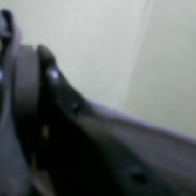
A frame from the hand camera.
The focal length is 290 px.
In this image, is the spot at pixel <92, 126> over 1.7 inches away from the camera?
yes
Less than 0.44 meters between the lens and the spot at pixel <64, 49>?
yes
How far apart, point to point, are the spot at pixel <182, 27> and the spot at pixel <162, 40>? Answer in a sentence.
The 3D distance between the spot at pixel <182, 27> and the spot at pixel <162, 40> comes to 28 millimeters.
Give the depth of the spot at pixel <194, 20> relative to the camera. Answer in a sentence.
The z-distance from the camera to the spot at pixel <194, 20> is 311 millimeters.
